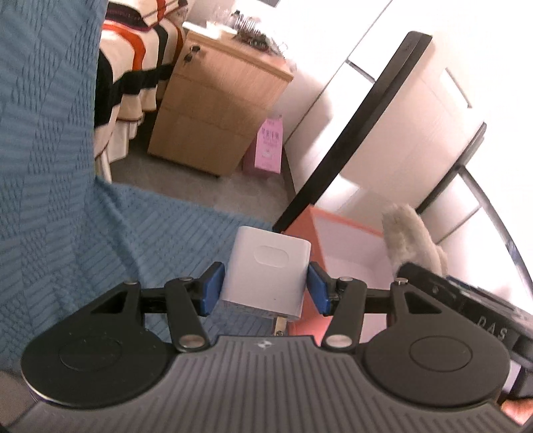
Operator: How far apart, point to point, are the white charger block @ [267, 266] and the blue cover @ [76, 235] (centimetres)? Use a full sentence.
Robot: The Euclidean distance from the white charger block @ [267, 266] to the blue cover @ [76, 235] measures 33.7 centimeters.
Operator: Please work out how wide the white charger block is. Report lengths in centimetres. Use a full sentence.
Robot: To fit around the white charger block, the fingers should spread 4.8 centimeters.
